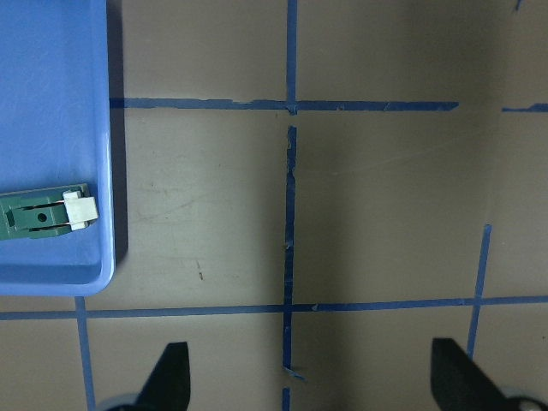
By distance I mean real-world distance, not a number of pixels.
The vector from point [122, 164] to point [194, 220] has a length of ten centimetres.
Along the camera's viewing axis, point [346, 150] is forty-four centimetres out.
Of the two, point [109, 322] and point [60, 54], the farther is point [109, 322].
